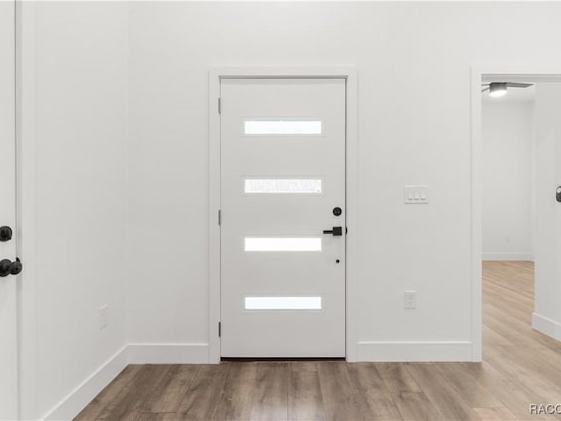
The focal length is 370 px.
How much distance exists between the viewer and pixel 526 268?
6485mm

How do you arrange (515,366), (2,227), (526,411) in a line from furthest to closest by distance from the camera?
(515,366) > (526,411) > (2,227)

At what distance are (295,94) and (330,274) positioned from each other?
140 cm

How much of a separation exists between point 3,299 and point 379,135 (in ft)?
8.12

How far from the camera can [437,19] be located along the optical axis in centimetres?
284

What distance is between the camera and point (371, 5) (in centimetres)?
284

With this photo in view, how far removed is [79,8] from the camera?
222 cm

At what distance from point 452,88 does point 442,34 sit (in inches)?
16.7

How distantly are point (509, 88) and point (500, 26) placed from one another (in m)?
4.13

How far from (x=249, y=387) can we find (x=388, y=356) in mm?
1088

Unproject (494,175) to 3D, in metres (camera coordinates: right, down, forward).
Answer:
(4.30, -0.69, 7.44)

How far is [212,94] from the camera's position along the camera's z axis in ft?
9.28

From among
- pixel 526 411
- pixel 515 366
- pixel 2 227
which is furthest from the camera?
pixel 515 366

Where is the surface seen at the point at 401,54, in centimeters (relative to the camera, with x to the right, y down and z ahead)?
(92, -119, 284)

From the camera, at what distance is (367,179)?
9.32 feet

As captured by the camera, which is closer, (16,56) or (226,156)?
(16,56)

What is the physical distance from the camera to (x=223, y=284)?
287cm

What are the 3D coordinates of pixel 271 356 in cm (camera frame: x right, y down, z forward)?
(-7, 111, 286)

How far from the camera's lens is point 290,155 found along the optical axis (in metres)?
2.85

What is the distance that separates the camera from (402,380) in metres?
2.51

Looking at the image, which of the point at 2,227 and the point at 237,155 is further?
the point at 237,155

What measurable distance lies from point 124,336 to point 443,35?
3.31 metres
